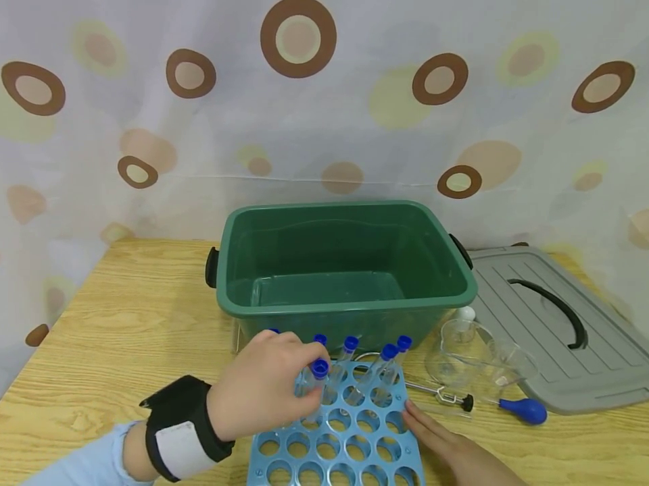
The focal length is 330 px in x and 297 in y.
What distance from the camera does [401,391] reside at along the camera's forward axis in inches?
17.86

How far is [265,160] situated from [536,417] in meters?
0.58

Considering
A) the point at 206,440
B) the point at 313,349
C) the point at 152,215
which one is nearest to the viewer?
the point at 206,440

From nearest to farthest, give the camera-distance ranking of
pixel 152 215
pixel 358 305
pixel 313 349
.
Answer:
pixel 313 349 < pixel 358 305 < pixel 152 215

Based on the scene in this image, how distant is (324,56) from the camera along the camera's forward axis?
46.4 cm

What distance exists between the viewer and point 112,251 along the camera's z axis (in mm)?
681

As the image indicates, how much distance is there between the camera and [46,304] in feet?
1.83

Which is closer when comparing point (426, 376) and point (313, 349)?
point (313, 349)

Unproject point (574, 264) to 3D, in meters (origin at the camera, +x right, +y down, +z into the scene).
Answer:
(0.496, 0.049, 0.721)

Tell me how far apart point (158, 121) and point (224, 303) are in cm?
35.4

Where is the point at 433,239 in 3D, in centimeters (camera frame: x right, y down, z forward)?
(16.6, -0.7, 53.7)

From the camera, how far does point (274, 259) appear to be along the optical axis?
24.89 inches

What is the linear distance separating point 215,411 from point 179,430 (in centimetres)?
2.8

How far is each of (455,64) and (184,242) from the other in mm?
609

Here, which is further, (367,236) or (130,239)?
(130,239)

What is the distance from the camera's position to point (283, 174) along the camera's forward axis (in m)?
0.60

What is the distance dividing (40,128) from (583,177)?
87.3cm

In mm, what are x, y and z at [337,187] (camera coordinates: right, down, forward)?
(23, -114, 628)

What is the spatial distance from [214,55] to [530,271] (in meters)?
0.70

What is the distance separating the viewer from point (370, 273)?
0.68 m

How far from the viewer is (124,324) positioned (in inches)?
21.90

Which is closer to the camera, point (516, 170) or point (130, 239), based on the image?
point (516, 170)

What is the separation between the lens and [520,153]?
0.58 metres
